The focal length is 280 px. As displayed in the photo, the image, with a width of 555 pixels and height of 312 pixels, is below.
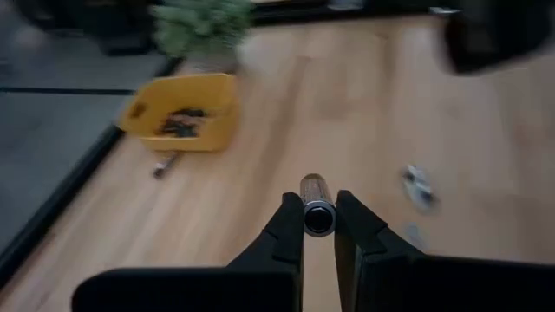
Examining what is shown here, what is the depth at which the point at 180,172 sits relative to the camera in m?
0.372

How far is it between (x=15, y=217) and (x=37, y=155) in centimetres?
50.6

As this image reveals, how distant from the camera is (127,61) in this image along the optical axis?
8.257 ft

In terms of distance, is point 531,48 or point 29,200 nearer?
point 531,48

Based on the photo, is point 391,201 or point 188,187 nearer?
point 391,201

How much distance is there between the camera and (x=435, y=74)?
386 millimetres

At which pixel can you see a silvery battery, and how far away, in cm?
(316, 208), 9.4 cm

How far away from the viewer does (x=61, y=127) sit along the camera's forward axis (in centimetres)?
207.5

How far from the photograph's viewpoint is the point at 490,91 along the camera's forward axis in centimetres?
34.6

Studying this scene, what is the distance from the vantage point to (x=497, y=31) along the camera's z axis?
5.30 inches

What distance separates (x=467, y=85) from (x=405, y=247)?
0.384 metres

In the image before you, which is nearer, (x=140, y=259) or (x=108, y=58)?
(x=140, y=259)

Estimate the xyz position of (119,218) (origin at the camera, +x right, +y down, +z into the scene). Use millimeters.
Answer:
(-198, 75, 345)

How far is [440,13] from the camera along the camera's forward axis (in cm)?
46.8

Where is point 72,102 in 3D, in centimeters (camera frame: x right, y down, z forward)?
(-169.8, -45.9, 228.2)

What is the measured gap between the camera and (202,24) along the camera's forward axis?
403 millimetres

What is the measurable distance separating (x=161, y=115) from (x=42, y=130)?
233.3 centimetres

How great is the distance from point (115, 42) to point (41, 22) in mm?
1463
